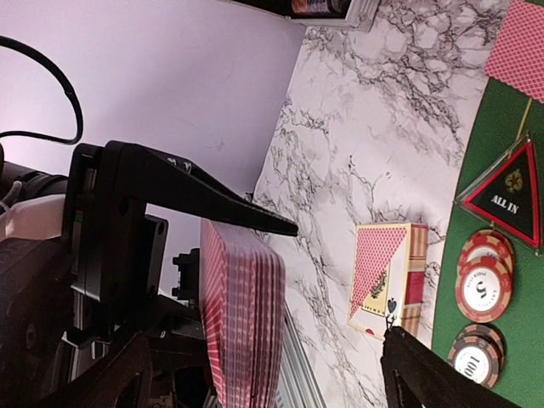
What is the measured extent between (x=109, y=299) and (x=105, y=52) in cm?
47.6

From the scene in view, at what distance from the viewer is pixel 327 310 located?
0.30m

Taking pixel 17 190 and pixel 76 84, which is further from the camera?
pixel 76 84

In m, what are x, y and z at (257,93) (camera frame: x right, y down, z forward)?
(-0.014, -0.205, 0.533)

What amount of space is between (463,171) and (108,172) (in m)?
0.21

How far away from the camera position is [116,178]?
10.6cm

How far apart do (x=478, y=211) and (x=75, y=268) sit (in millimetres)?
221

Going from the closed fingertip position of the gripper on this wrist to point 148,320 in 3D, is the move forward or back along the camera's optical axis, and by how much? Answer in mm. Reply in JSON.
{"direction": "forward", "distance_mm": 44}

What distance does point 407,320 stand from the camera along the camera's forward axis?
18.3 cm

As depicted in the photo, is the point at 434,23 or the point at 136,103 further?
the point at 136,103

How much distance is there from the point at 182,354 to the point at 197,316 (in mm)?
41

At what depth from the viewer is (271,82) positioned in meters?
0.53

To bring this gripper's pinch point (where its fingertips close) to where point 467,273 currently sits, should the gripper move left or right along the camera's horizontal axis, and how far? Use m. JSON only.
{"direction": "right", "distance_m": 0.123}

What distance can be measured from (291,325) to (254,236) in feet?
1.06

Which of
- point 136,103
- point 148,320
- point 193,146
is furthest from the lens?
point 193,146

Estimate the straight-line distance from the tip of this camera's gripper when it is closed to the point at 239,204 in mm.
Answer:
57

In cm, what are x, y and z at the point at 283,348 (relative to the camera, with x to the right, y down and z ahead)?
(2.7, 21.3, 38.8)

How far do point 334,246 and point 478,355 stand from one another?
0.20 meters

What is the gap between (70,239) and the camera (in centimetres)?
10.8

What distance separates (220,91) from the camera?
51.4cm

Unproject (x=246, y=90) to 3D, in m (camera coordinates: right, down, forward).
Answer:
(-0.034, -0.209, 0.525)

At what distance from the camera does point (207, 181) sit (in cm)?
15.4

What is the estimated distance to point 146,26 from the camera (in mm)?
414

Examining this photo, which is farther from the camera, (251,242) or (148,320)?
(148,320)

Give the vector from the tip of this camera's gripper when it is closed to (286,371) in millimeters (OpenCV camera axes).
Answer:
(29, 191, 277)

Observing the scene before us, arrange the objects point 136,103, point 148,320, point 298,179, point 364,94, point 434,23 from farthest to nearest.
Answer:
point 136,103, point 298,179, point 364,94, point 434,23, point 148,320

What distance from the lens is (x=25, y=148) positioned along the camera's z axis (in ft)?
1.48
